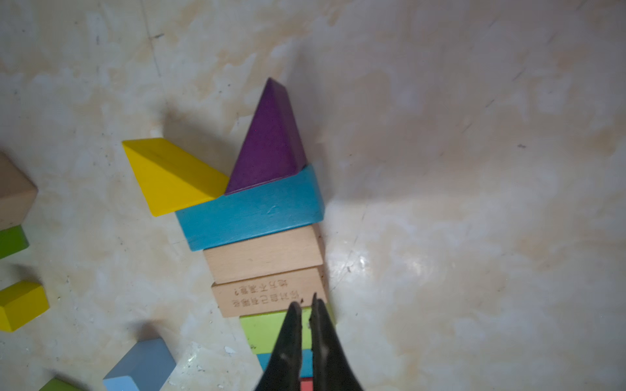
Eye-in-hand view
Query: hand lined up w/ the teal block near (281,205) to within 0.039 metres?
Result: yes
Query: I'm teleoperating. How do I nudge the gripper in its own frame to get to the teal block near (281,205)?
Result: left 0.015 metres, up 0.024 metres, forward 0.045 metres
